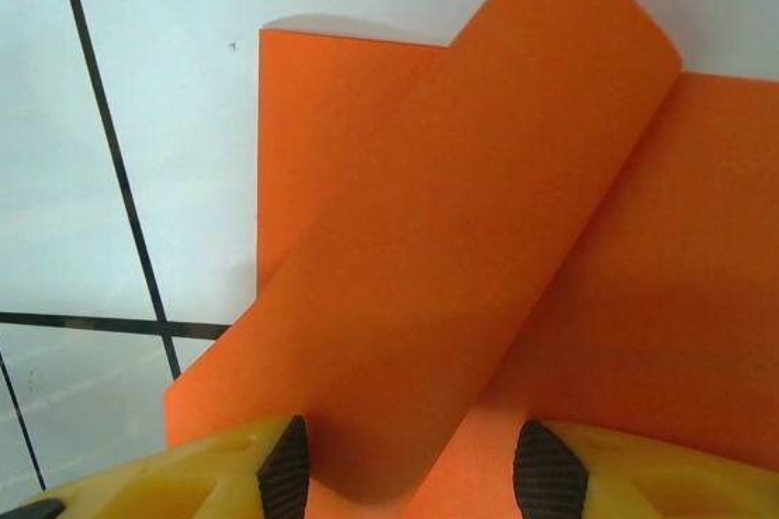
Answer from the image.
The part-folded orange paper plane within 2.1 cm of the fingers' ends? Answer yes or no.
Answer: no
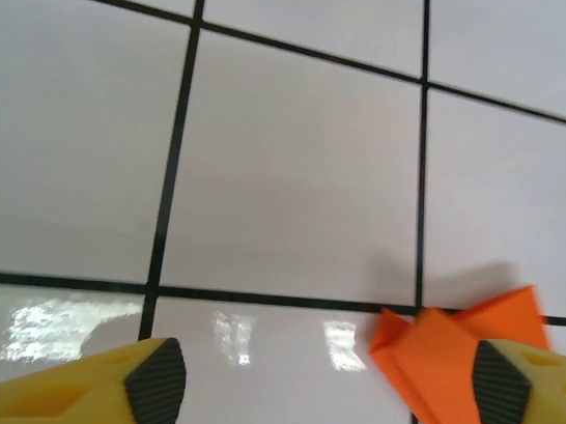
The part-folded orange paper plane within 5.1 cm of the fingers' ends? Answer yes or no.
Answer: no
